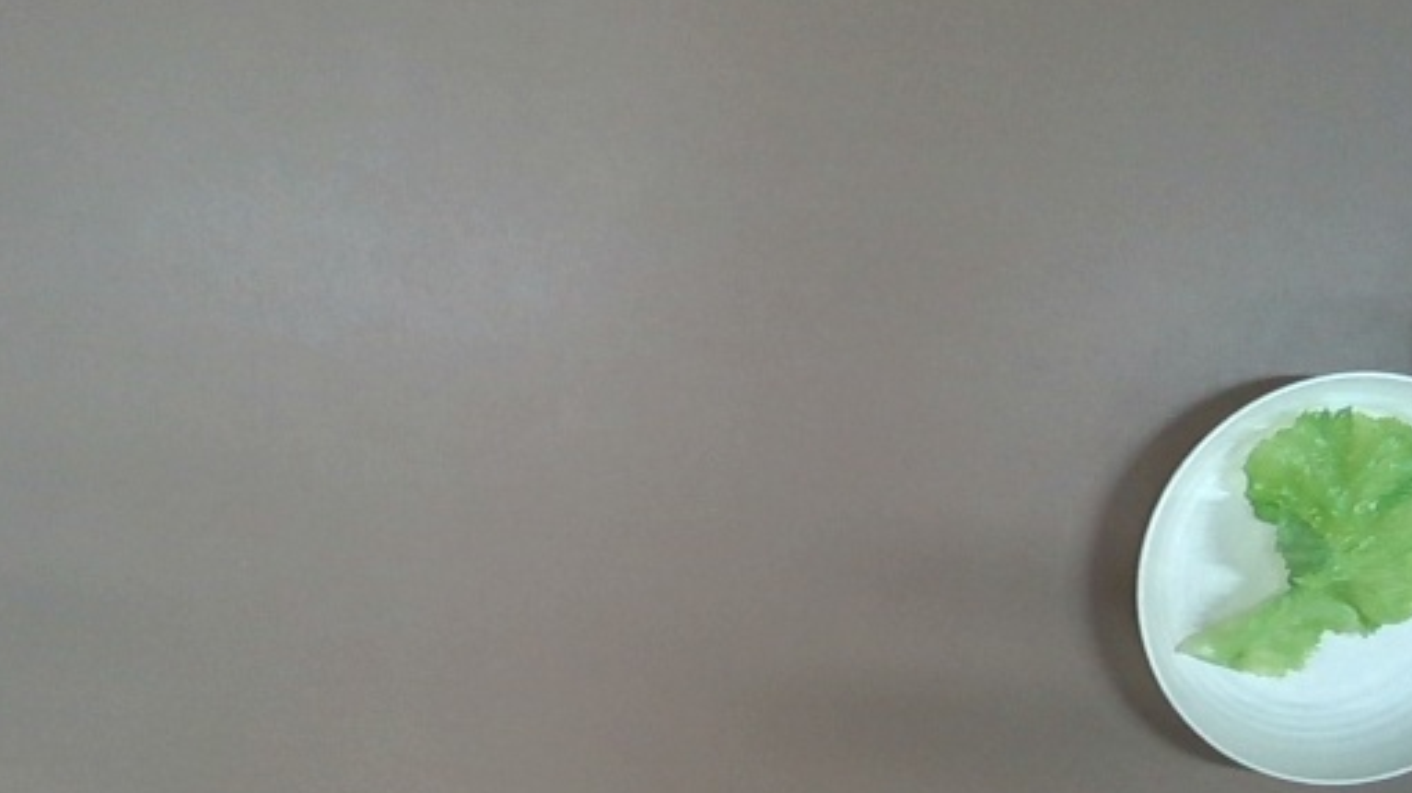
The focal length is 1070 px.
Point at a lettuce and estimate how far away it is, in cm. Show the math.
Location: (1341, 479)
Edge pixels: (1296, 669), (1384, 419)
Apparent size = √((1384 - 1296)² + (669 - 419)²) = 265 px
Physical size ≈ 14.4 cm
Depth = focal length · physical size / apparent size = 1070 · 14.4 / 265 = 58.1 cm
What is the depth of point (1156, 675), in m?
0.61
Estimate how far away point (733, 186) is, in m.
0.58
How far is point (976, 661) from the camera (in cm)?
61.0
